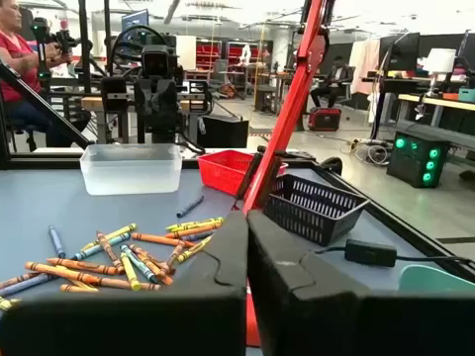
Relative to the orange crayon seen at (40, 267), is the camera's pointing error a rightward one?
Answer: yes
Do you disagree or agree: the gripper isn't to the left of the orange crayon in the wrist camera image.
Answer: agree
